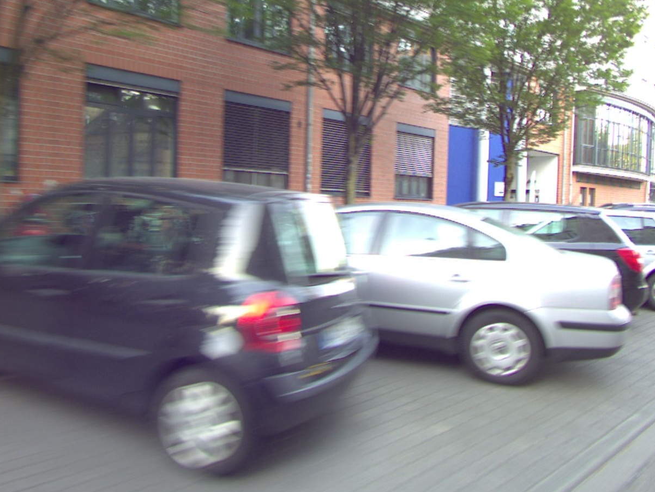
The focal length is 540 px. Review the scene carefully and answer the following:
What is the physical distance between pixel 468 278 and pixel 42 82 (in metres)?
9.44

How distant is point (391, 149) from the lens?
1849 centimetres

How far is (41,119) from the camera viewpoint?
33.7 feet

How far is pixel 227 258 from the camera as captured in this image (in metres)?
2.94

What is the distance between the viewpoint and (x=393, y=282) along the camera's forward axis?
4996 mm

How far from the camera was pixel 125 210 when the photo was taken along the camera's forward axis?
10.8ft

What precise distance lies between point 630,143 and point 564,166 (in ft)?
22.6

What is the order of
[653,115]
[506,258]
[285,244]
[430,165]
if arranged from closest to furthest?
[285,244] → [506,258] → [430,165] → [653,115]

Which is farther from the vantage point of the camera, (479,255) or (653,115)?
(653,115)

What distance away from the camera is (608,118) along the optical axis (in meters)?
33.5

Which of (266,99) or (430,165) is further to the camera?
(430,165)

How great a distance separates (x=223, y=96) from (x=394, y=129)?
706cm

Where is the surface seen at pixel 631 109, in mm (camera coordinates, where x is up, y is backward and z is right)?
(7505, -32483, 17126)

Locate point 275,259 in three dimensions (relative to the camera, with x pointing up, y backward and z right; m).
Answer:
(-0.07, -3.04, -0.30)

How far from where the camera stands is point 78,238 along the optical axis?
132 inches

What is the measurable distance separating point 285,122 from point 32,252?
38.9 feet

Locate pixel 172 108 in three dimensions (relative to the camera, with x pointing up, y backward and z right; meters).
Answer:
(3.18, -12.63, -3.75)

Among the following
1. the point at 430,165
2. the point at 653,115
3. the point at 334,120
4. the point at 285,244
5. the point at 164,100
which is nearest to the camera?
the point at 285,244

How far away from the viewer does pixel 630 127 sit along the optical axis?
32590 mm

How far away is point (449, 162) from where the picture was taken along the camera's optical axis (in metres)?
23.1

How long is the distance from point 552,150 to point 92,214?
2812 cm

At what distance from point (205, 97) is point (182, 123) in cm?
93

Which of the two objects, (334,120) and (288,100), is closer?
(288,100)
